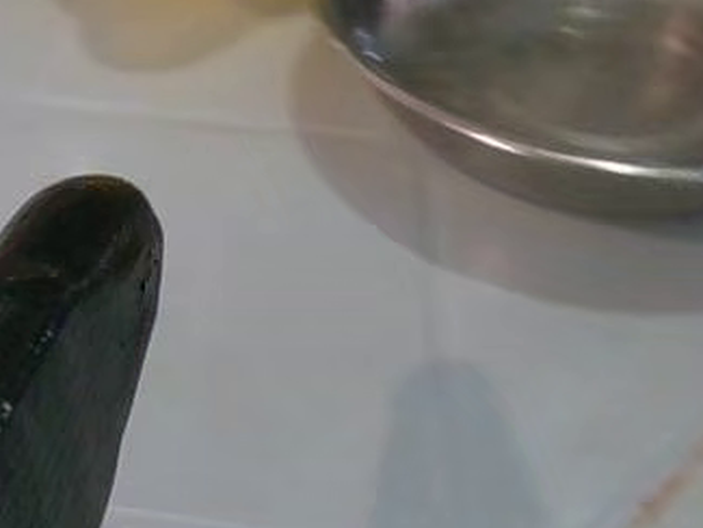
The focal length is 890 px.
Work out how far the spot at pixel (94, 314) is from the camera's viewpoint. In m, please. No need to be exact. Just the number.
0.08

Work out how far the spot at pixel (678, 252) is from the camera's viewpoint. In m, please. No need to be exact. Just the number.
0.19

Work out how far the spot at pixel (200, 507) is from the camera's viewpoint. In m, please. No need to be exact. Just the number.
0.15

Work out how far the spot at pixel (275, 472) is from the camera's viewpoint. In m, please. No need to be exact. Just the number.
0.16

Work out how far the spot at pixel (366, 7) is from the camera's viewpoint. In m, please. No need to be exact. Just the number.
0.24

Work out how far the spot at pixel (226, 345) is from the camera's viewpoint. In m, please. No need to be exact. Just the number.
0.18

